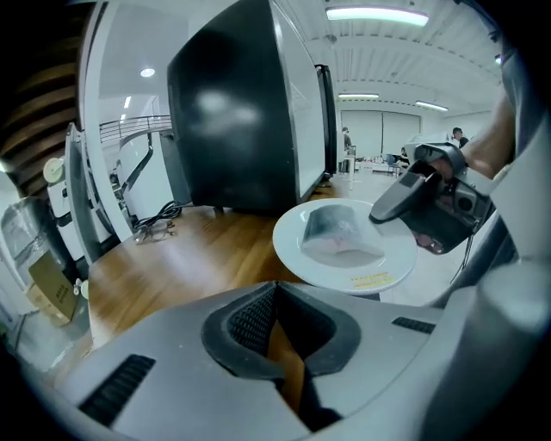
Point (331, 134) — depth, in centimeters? 54.0 cm
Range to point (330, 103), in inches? 19.0 in
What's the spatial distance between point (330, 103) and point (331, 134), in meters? 0.162 m
